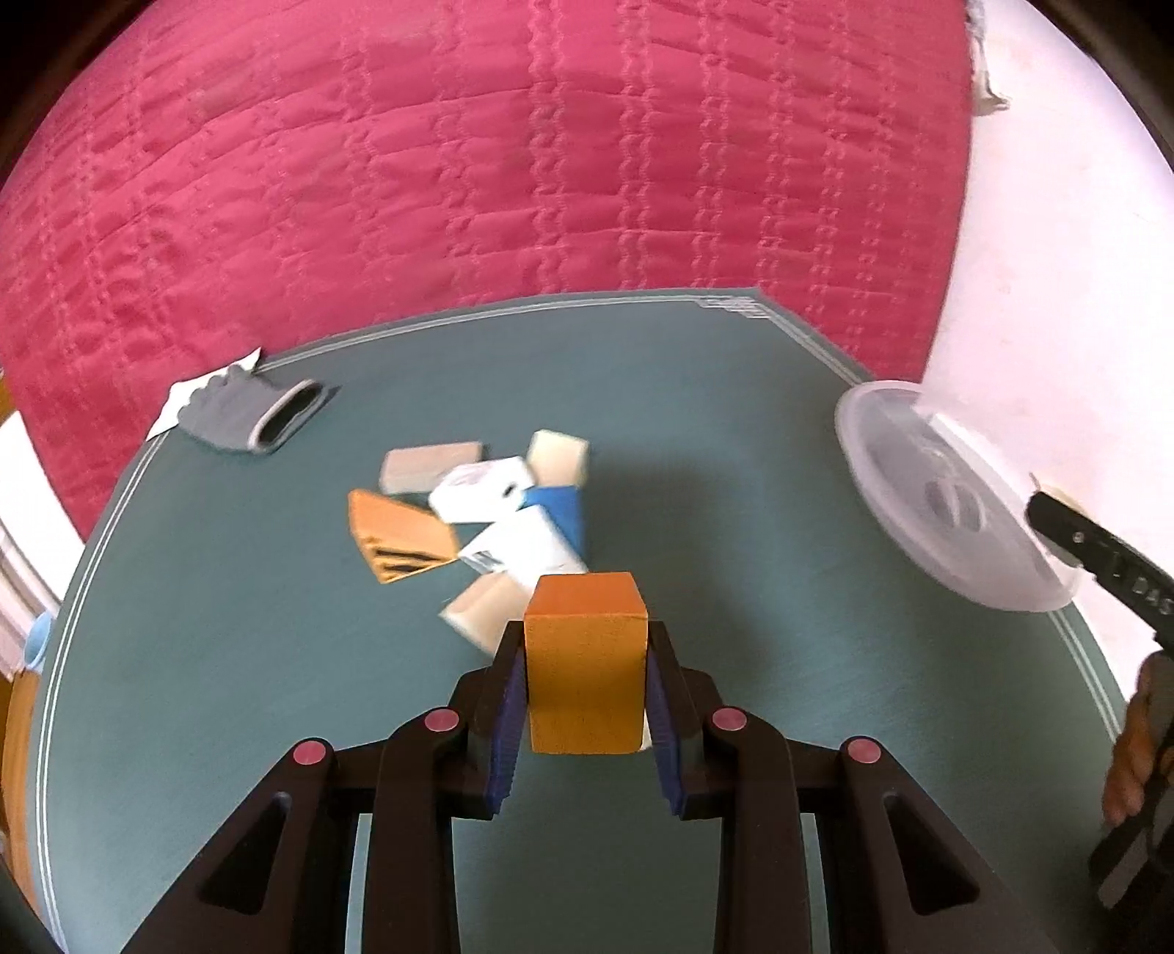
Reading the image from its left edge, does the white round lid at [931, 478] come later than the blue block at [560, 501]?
Yes.
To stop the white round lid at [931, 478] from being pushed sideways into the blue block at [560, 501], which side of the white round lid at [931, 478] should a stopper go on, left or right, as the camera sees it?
Left.
